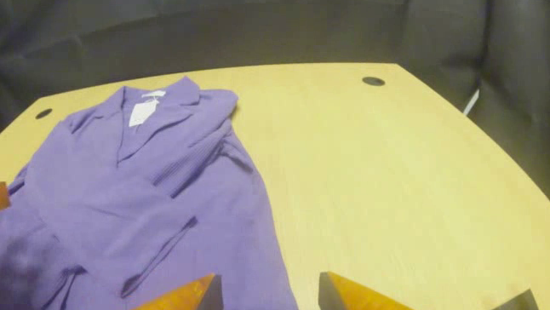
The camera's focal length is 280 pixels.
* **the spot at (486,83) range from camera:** 608 mm
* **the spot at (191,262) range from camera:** 231 mm
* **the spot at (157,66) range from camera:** 659 mm
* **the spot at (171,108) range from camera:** 465 mm
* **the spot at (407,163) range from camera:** 347 mm
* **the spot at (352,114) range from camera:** 460 mm
